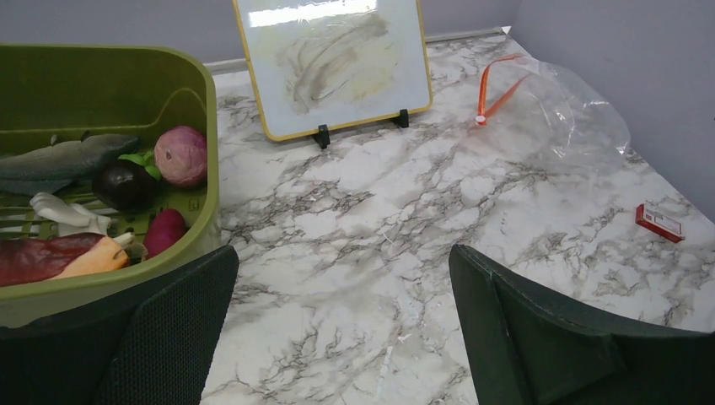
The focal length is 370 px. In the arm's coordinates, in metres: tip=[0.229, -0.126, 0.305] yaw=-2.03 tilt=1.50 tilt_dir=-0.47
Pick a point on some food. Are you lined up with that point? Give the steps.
Food: at (180, 149)
Where the gripper would land if lowered straight down: (306, 384)
Gap right in the picture: about -0.172 m
Gap up in the picture: about 0.232 m
Picture right, in the arm's axes = (cos(yaw), sin(yaw)) = (cos(-2.03), sin(-2.03)) = (-0.443, -0.896)
Picture up, in the arm's axes = (-sin(yaw), cos(yaw)) = (0.896, -0.443)
Move = gap right * picture right + gap up * picture up = -0.172 * (-0.443, -0.896) + 0.232 * (0.896, -0.443) = (0.284, 0.051) m
Target = tip + move = (0.229, -0.126) + (0.284, 0.051) = (0.513, -0.075) m
Length of the move = sqrt(0.284^2 + 0.051^2) = 0.289 m
Lined up (within 0.02 m)? 0.289 >= 0.02, so no
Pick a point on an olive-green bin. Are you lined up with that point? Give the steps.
Olive-green bin: at (75, 89)
Where the gripper would land if lowered straight down: (306, 384)
Gap right in the picture: about -0.289 m
Gap up in the picture: about 0.275 m
Picture right, in the arm's axes = (cos(yaw), sin(yaw)) = (cos(-2.03), sin(-2.03)) = (-0.443, -0.896)
Picture up, in the arm's axes = (-sin(yaw), cos(yaw)) = (0.896, -0.443)
Move = gap right * picture right + gap up * picture up = -0.289 * (-0.443, -0.896) + 0.275 * (0.896, -0.443) = (0.374, 0.137) m
Target = tip + move = (0.229, -0.126) + (0.374, 0.137) = (0.603, 0.011) m
Length of the move = sqrt(0.374^2 + 0.137^2) = 0.398 m
Lined up (within 0.02 m)? 0.398 >= 0.02, so no
